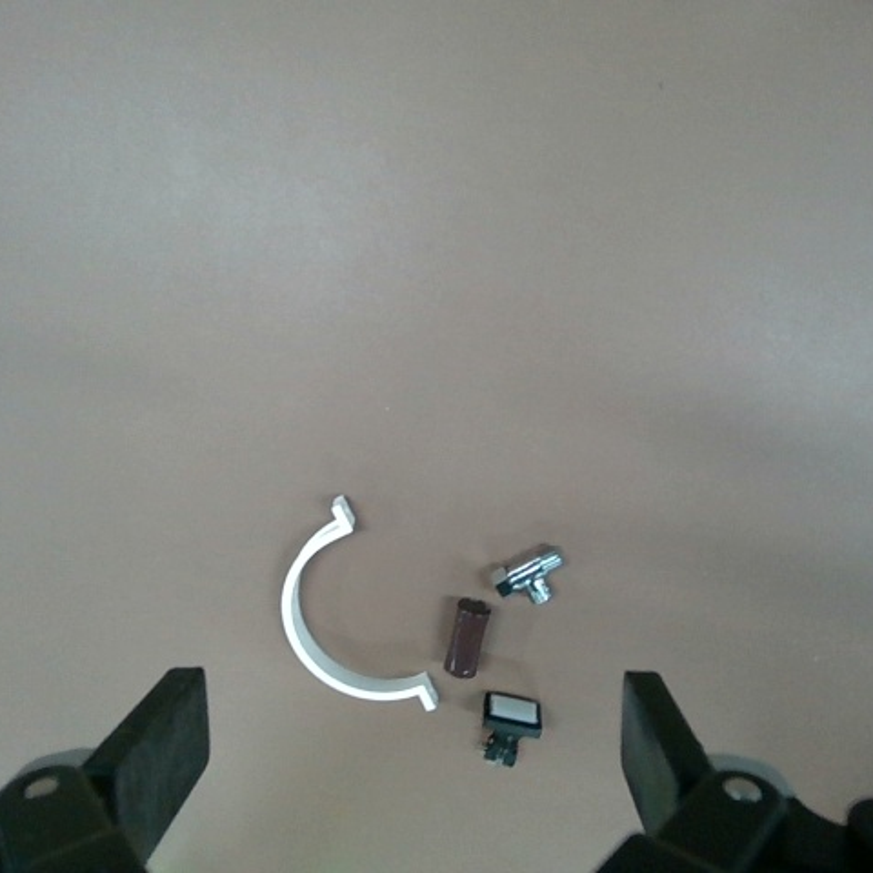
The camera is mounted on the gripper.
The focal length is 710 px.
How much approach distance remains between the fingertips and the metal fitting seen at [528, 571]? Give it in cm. 41.0 centimetres from the fingertips.
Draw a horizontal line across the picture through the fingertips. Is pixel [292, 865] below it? Yes.
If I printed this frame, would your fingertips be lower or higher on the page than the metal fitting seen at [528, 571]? In the frame, the fingertips appear lower than the metal fitting seen at [528, 571].
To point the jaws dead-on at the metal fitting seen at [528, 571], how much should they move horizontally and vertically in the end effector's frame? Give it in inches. It's 2.6 inches right and 3.1 inches down in the gripper's frame.
